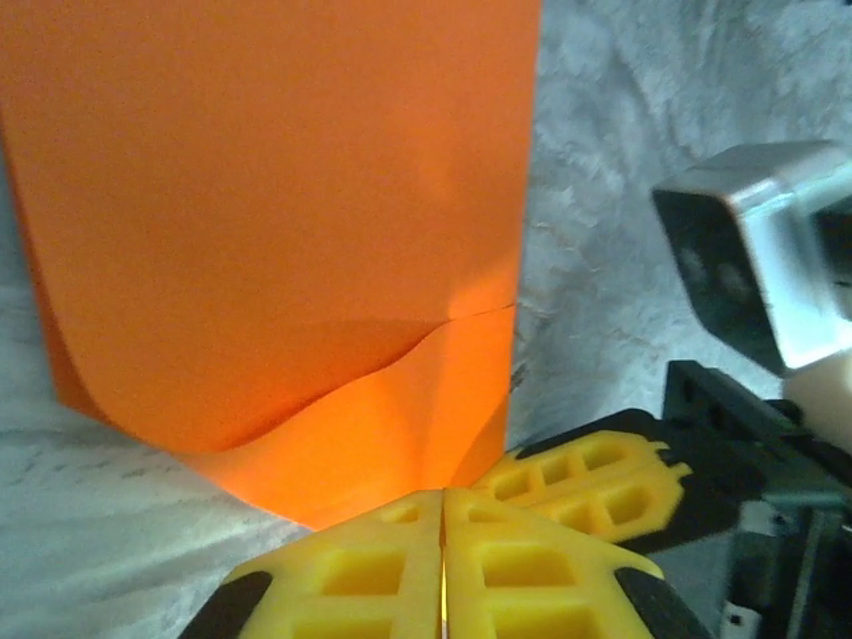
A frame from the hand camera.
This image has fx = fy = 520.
Query: What's the vertical misalignment between the gripper heading and the paper at 268,200, seen in the wrist cam? (Unit: cm)
Result: Estimate: 5 centimetres up.
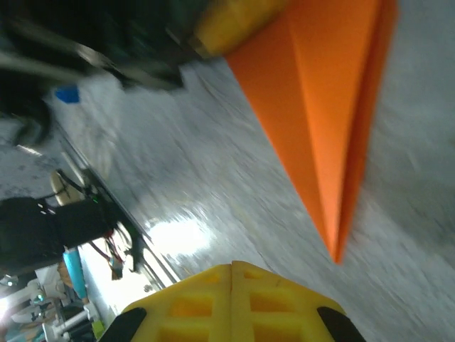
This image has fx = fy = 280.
Query: What's the vertical misalignment between the gripper heading and the paper at 320,93, seen in the wrist cam? (Unit: cm)
Result: Estimate: 5 centimetres up.
